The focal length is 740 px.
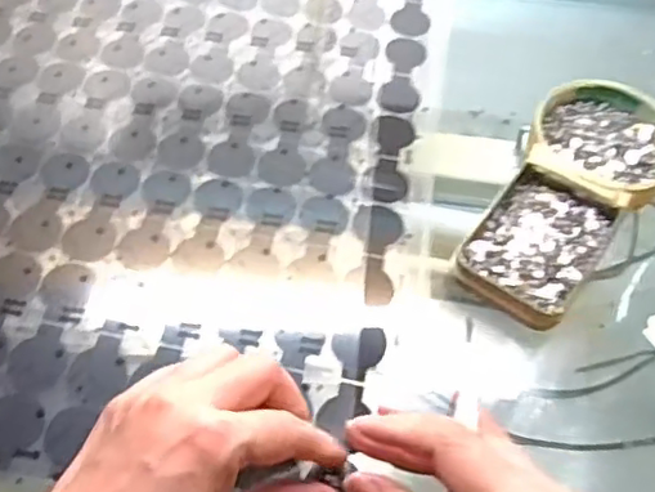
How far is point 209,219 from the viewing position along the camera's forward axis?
39.8cm

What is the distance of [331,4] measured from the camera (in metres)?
0.51

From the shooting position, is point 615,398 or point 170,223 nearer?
point 170,223

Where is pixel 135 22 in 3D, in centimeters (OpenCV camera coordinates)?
(-12.8, -14.9, 48.8)

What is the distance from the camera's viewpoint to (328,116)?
0.45m

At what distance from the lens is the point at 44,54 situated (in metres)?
0.47

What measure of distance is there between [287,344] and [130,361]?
0.08 meters

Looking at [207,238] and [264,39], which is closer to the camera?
[207,238]

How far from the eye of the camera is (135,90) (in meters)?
0.45

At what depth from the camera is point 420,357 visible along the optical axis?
0.37 m

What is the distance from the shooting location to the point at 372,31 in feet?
1.64

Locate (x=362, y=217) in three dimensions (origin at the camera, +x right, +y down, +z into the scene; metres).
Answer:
(0.019, -0.016, 0.406)

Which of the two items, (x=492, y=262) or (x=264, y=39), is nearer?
(x=492, y=262)

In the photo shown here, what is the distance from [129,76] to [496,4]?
1.733 feet

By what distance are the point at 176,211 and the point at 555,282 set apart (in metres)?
0.20

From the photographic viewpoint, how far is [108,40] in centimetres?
47.8

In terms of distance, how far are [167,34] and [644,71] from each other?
1.916ft

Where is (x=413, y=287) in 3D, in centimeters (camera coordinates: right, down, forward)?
(4.4, 2.2, 38.2)

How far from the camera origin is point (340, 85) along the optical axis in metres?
0.47

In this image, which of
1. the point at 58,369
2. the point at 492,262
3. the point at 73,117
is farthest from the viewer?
the point at 73,117

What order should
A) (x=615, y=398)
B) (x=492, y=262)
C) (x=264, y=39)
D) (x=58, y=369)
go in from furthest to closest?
(x=615, y=398) → (x=264, y=39) → (x=492, y=262) → (x=58, y=369)

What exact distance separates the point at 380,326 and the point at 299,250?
2.34 inches

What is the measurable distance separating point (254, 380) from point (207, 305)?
0.08m
